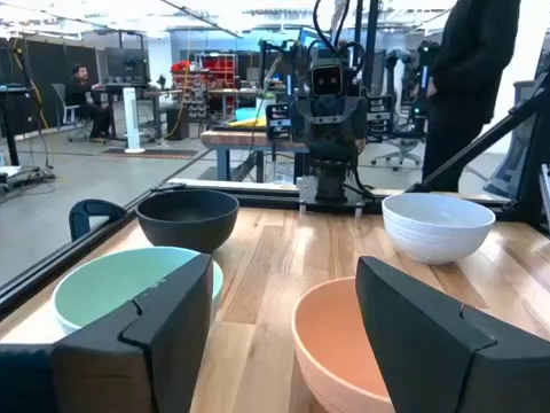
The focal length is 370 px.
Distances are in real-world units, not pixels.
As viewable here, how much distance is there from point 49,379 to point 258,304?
16.57 inches

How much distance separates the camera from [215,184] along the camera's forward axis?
883 mm

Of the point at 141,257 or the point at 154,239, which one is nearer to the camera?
the point at 141,257

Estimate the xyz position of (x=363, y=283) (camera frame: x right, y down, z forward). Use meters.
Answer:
(0.024, 0.021, 0.101)

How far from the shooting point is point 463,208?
583 millimetres

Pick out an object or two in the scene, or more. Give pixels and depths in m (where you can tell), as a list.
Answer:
- person (473, 69)
- peach bowl (336, 337): 0.334 m

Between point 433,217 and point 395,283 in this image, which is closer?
point 395,283

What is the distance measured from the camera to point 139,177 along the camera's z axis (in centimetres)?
412.3

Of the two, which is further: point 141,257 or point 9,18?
point 9,18

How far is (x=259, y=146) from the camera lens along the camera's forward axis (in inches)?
69.07

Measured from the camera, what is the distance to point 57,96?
4.716 metres

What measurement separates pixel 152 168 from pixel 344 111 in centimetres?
430.2

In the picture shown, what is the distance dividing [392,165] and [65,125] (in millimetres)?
4426

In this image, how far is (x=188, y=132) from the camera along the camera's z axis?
5.370 meters

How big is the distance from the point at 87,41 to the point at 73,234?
5273mm

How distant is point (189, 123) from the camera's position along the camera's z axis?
5289 millimetres

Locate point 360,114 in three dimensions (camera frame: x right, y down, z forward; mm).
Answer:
(119, -130, 529)

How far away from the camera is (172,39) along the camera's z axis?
488.2cm
